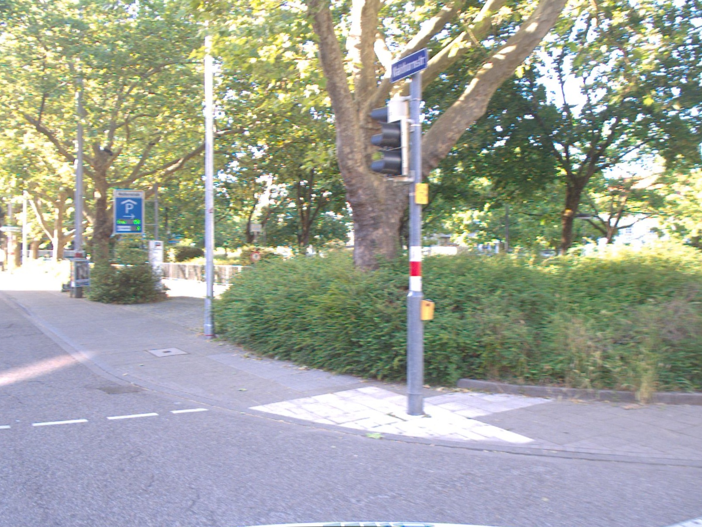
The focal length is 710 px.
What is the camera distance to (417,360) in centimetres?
731

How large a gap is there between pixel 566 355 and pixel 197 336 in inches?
319

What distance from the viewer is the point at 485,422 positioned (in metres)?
6.97

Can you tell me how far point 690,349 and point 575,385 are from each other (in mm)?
1287

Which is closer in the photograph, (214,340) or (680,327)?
(680,327)

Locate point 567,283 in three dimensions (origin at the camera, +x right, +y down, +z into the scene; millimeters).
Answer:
(3140, 271, 10349)

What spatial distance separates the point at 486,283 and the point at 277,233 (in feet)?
176

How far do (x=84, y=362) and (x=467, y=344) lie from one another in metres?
6.37

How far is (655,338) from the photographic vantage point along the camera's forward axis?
814 cm

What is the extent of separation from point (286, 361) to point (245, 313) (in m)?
1.33

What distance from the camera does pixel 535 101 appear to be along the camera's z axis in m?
20.2

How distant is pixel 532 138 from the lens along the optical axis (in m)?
20.5

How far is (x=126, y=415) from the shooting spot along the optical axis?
750 centimetres

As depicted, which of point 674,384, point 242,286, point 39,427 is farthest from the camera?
point 242,286

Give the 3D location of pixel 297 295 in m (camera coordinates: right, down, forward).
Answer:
(-0.81, 0.47, 10.78)

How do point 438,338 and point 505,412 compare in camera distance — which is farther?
point 438,338

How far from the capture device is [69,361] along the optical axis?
11.2 m

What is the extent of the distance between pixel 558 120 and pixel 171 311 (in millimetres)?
12487

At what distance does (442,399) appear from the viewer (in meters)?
7.86

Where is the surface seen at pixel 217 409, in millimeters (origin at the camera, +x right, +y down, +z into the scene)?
(-1466, 1535, 7796)

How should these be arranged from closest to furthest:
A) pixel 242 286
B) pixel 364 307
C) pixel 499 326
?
pixel 499 326, pixel 364 307, pixel 242 286

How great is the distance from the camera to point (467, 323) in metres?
8.75
